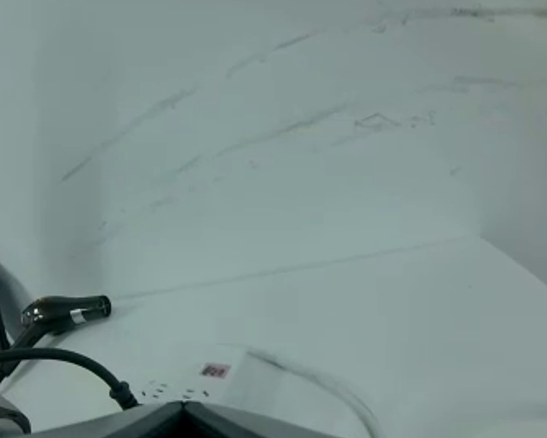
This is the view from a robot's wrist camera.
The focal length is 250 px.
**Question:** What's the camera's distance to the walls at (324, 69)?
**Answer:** Roughly 33.2 centimeters.

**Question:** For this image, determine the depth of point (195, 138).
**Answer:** Roughly 36.8 centimeters.

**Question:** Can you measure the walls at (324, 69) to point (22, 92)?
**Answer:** Roughly 60.7 centimeters.

